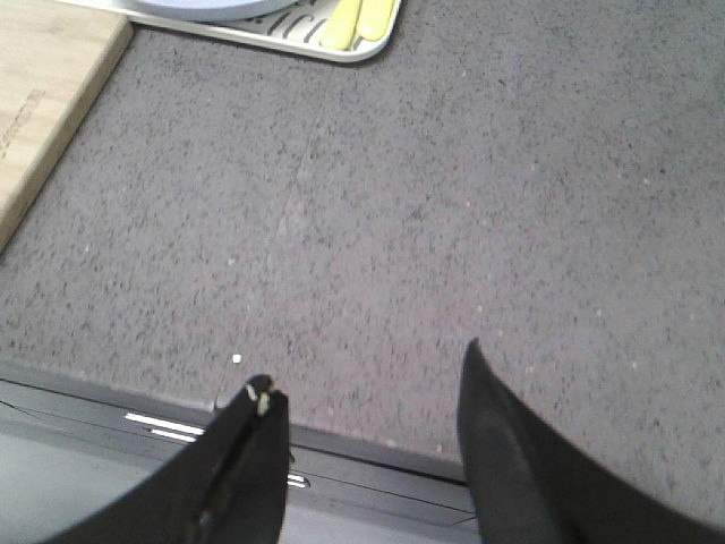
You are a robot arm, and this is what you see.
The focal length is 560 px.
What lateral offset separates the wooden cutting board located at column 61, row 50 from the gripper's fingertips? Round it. 22 cm left
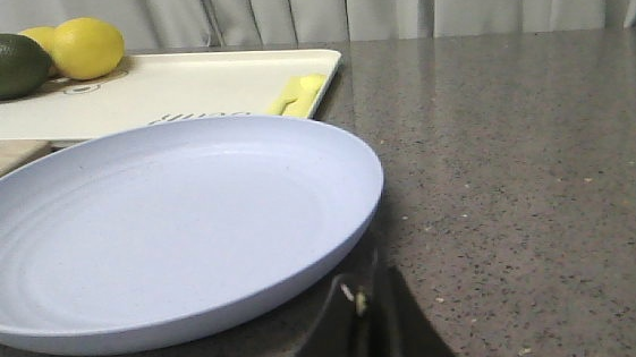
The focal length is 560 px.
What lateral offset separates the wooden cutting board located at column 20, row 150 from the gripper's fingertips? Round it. 26 cm left
